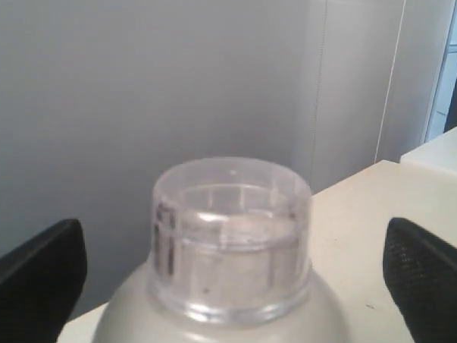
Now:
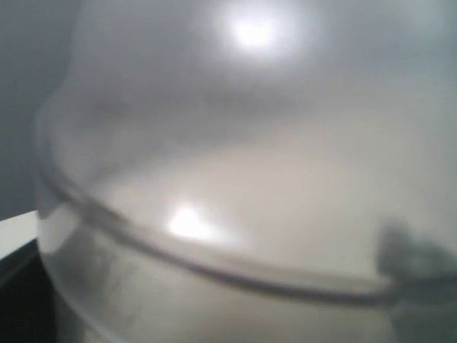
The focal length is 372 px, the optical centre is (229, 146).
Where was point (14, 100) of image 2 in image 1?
[40, 203]
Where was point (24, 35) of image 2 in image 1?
[48, 146]
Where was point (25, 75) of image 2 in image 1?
[50, 180]
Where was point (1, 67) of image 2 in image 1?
[28, 177]
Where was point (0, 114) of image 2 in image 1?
[29, 218]
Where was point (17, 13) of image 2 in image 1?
[42, 129]
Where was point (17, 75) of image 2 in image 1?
[43, 181]
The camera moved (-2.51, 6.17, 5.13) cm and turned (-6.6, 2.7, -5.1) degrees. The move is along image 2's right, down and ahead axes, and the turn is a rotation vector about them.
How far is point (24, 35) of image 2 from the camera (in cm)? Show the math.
Same point in image 1: (48, 146)
Lens distortion: small
Corrected for the turn = (48, 146) rotated by (6.6, -2.7, 5.1) degrees = (27, 85)
Parallax in y = 85 − 35 = 50 px
Pixels from centre = 85 − 146 = -61 px
Depth = (focal length × move down − pixels from centre × move ahead) / parallax = (372 × 6.17 − (-61) × 5.13) / 50 = (2295.24 − (-312.93)) / 50 = 2608.17 / 50 = 52.2 cm
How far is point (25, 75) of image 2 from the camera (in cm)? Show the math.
Same point in image 1: (50, 180)
Lens distortion: small
Corrected for the turn = (50, 180) rotated by (6.6, -2.7, 5.1) degrees = (28, 120)
Parallax in y = 120 − 75 = 45 px
Pixels from centre = 120 − 146 = -26 px
Depth = (focal length × move down − pixels from centre × move ahead) / parallax = (372 × 6.17 − (-26) × 5.13) / 45 = (2295.24 − (-133.38)) / 45 = 2428.62 / 45 = 54.0 cm
